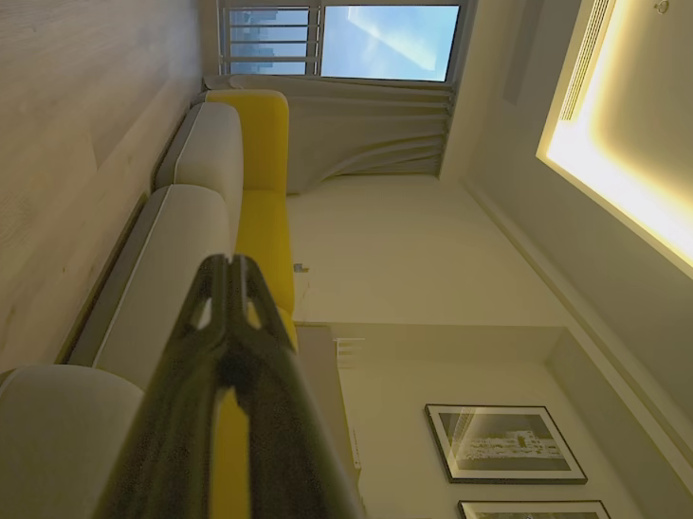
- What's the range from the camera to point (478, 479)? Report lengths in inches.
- 92.9 in
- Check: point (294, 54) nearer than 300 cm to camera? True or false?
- false
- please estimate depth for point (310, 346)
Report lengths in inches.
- 95.2 in
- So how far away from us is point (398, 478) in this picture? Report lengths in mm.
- 2276 mm
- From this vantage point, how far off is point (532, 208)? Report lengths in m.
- 3.704 m
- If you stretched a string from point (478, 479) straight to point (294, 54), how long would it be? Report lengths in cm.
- 320.0 cm
